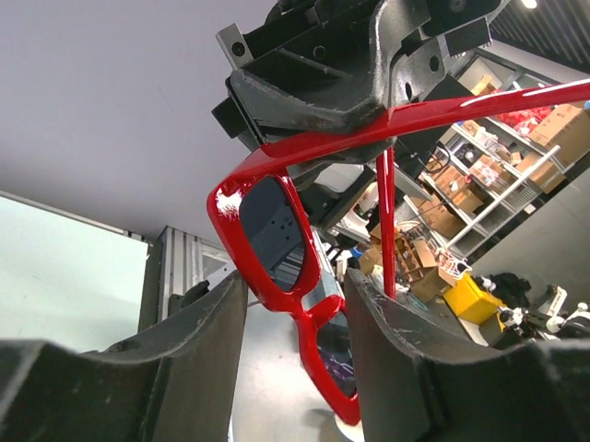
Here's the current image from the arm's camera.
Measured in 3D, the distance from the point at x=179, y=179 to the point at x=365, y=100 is 29 in.
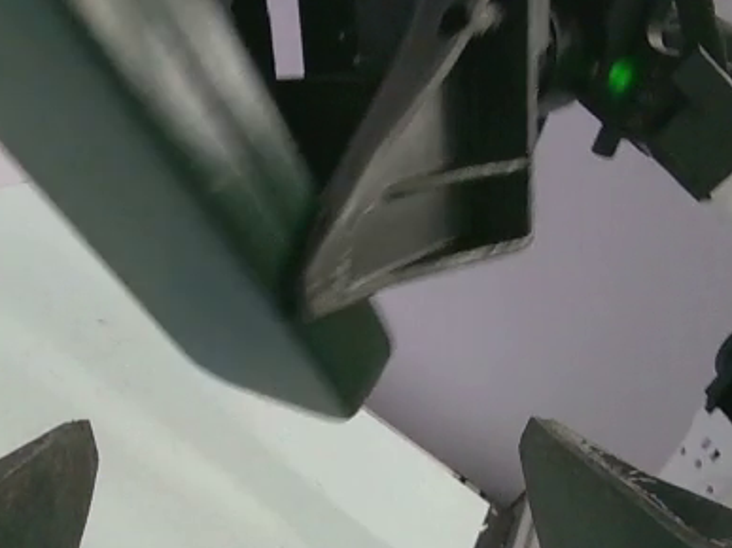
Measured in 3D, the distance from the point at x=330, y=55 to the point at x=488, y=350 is 26 in.
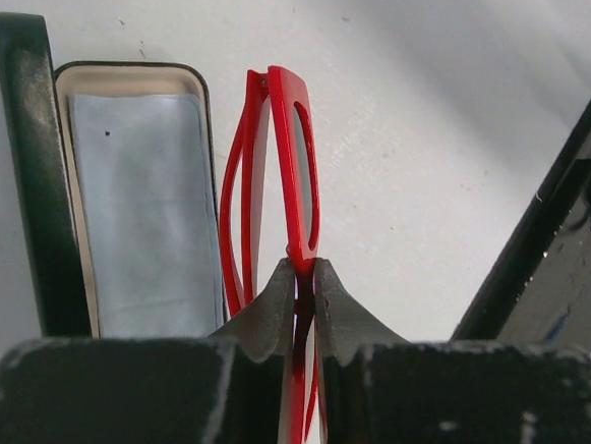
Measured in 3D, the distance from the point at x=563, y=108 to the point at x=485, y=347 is 14 in.
